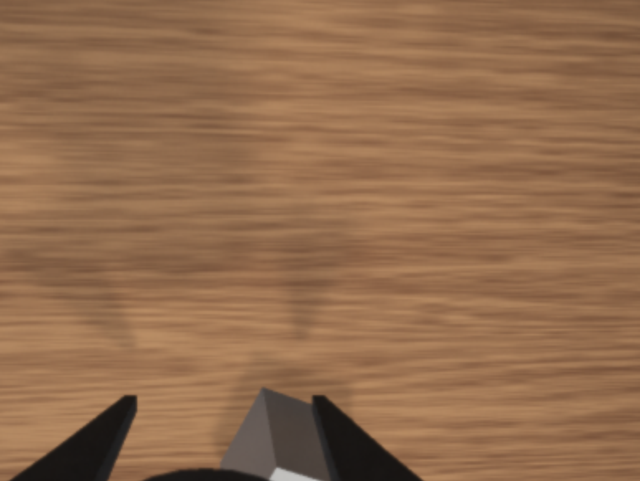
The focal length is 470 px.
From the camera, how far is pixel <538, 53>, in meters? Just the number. 0.172
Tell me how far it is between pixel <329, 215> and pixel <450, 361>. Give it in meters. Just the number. 0.085
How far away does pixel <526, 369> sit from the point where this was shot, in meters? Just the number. 0.217
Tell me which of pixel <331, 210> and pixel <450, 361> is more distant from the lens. pixel <450, 361>
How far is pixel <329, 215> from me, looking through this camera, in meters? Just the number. 0.174
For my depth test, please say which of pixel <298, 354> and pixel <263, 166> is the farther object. pixel <298, 354>
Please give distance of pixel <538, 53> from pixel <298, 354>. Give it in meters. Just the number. 0.135
